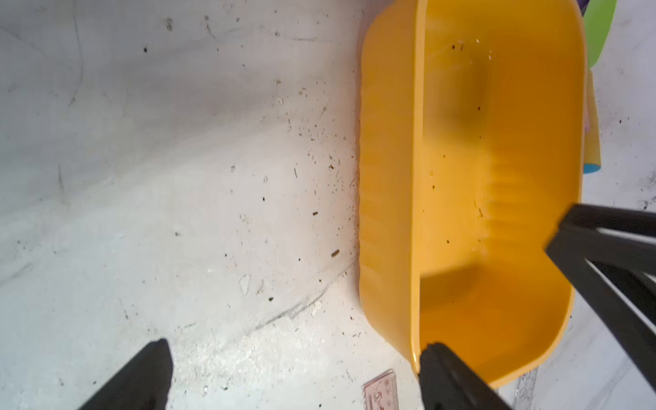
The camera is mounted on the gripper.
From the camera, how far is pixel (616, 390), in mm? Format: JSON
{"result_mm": 499}

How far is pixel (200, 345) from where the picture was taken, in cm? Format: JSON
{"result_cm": 18.0}

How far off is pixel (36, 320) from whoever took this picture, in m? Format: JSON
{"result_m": 0.138}

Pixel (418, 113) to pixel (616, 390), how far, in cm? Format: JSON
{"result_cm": 57.5}

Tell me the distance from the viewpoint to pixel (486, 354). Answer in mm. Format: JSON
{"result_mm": 231}

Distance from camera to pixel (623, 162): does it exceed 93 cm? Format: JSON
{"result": false}

